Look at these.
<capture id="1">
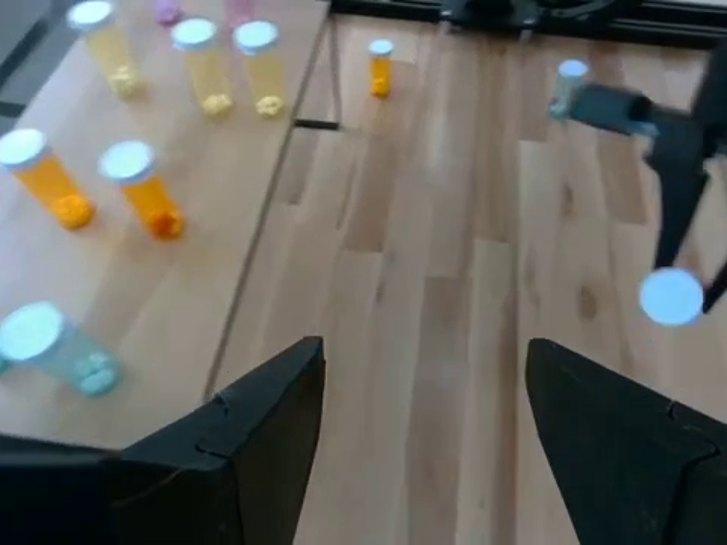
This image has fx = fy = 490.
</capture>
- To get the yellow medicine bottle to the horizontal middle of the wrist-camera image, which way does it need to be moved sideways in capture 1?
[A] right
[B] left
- A
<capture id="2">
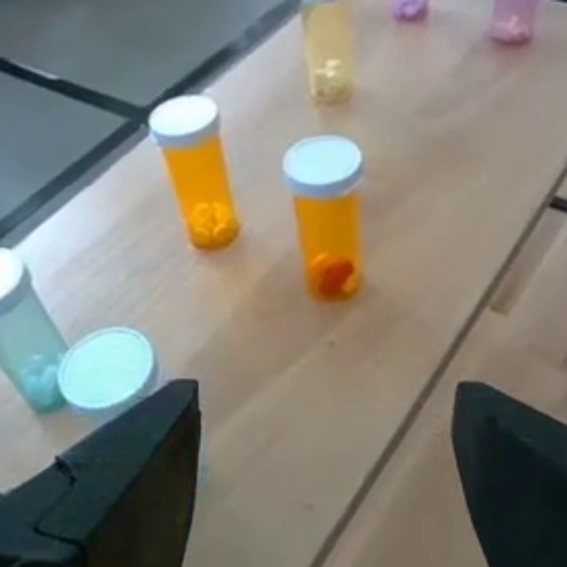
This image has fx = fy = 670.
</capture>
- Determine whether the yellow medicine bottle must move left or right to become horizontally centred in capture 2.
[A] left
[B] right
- B
